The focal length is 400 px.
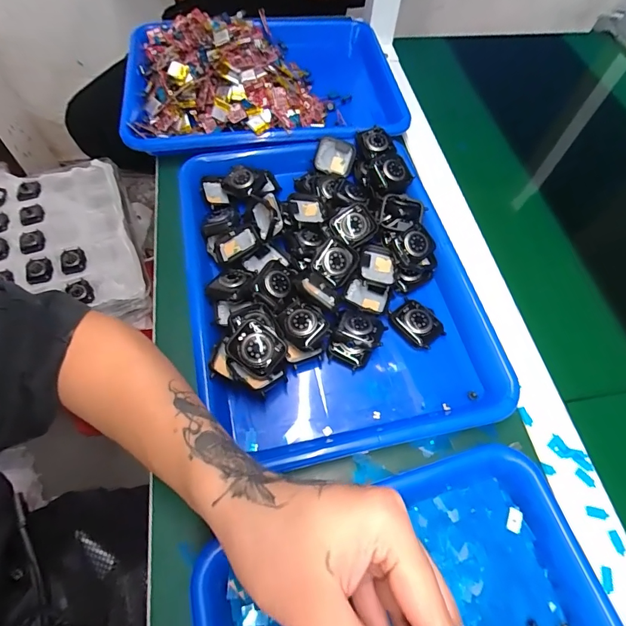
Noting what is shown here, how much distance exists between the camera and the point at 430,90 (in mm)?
716

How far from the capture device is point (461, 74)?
0.691m

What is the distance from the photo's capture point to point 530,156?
82.8 cm

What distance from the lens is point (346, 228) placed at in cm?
37.8

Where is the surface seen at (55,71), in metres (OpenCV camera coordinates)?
(-0.729, -0.683, 1.133)

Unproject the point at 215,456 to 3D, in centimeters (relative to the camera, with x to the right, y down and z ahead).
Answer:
(-5.2, 7.7, 21.5)

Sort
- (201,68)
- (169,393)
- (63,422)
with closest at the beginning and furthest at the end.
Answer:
(169,393) < (201,68) < (63,422)

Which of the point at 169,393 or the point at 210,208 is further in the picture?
the point at 210,208

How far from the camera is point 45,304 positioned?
303mm

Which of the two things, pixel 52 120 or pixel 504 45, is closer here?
pixel 504 45

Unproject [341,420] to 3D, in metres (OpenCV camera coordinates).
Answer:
(0.023, 0.088, 0.325)

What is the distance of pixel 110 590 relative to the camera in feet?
1.096

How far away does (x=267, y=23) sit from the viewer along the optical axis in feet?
1.809

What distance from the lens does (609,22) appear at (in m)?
0.666

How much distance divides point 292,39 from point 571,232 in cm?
175.8

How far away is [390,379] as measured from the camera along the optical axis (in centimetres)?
34.4

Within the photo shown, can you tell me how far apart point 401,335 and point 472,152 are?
647mm

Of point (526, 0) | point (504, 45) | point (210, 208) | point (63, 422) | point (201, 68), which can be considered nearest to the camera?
point (210, 208)

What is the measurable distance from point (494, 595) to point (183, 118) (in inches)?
20.85

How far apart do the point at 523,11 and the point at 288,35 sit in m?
0.990

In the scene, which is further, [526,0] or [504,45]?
[526,0]

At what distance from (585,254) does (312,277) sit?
199.4 cm

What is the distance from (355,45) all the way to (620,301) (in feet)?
6.510
